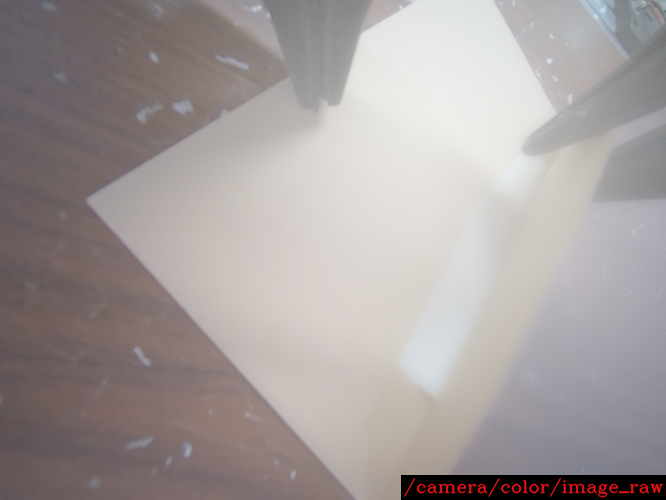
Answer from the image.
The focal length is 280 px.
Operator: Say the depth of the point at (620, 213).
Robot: 19 cm
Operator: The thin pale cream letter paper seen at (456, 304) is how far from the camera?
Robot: 11 cm
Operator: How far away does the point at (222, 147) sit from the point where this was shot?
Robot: 9 cm
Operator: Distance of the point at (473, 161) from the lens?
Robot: 13 cm
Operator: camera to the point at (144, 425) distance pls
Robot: 7 cm
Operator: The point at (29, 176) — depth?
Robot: 7 cm
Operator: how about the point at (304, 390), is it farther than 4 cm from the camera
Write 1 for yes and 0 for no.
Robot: 1
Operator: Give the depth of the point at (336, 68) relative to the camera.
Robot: 8 cm
